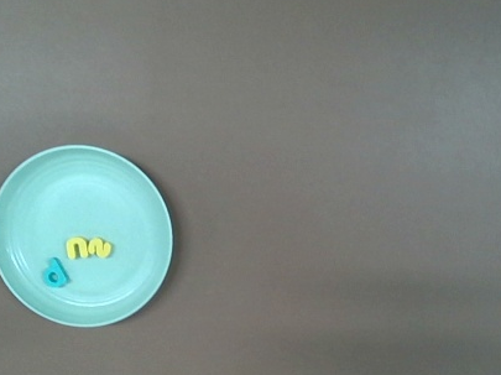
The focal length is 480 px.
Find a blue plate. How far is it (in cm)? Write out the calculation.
Pixel: (76, 191)
Edges: (81, 145), (81, 326)
Size in pixels = 326 - 145 = 181 px
Real size ≈ 19.9 cm
Distance = focal length · real size / size in pixels = 480 · 19.9 / 181 = 52.8 cm
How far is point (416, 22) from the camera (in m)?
0.492
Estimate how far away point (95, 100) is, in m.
0.514
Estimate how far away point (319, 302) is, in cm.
54.6
